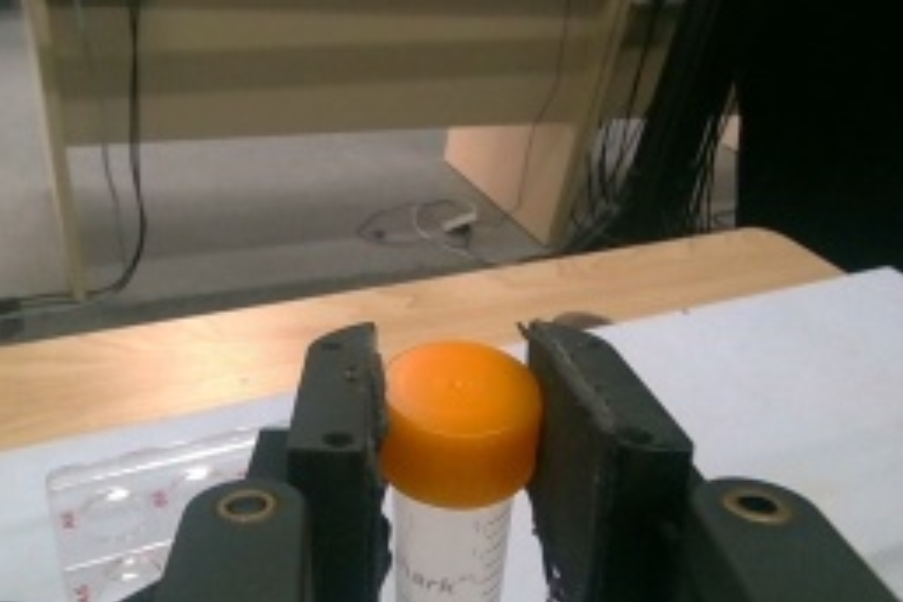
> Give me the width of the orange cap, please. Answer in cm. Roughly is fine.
2cm
